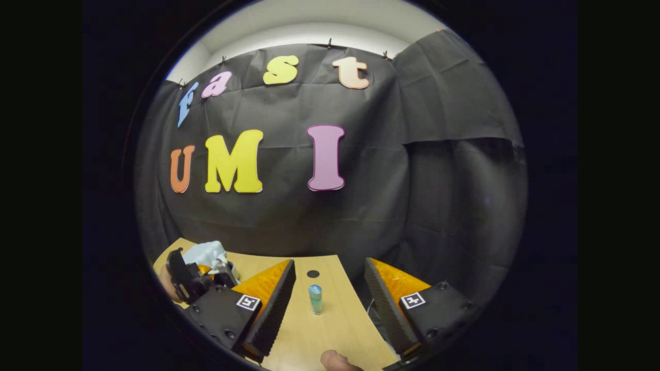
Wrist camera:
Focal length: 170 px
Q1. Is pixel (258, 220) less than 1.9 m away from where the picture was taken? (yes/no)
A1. Yes

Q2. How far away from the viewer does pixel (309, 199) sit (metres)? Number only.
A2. 0.763

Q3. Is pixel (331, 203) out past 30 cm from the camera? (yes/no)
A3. Yes

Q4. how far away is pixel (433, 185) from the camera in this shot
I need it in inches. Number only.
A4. 26.5

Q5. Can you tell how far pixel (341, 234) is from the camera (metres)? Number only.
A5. 0.822

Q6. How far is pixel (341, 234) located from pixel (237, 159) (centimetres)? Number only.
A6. 64.8

